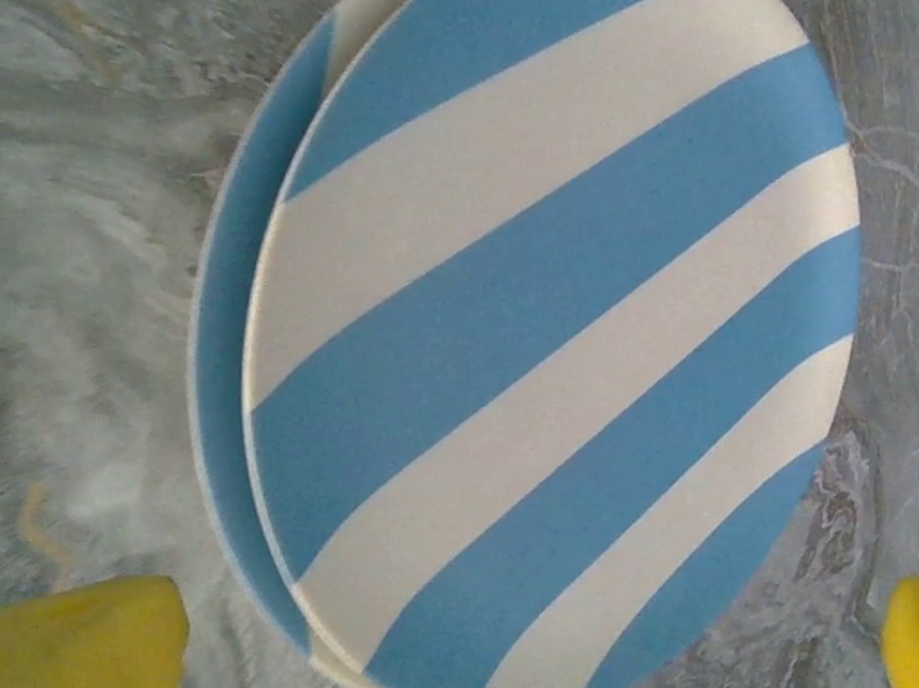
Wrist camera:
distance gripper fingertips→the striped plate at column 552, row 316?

90mm

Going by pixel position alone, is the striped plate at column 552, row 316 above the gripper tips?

yes

